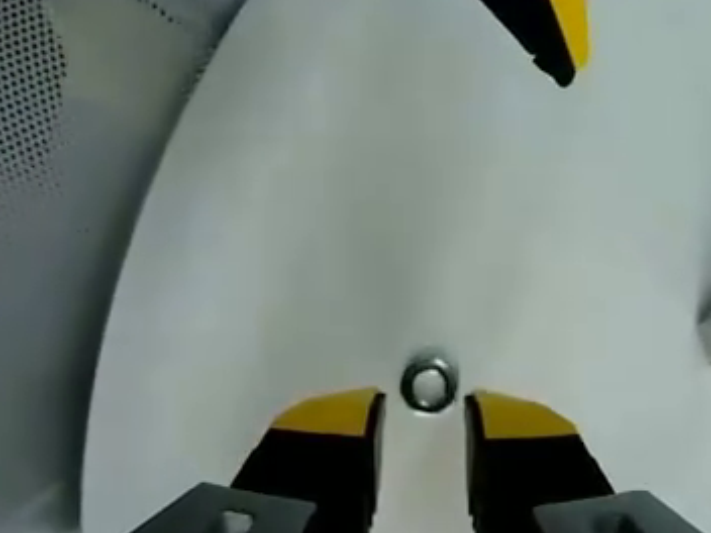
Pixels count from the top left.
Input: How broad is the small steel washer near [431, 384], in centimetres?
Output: 1.9 cm.
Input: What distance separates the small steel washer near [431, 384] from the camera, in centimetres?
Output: 13.3 cm.
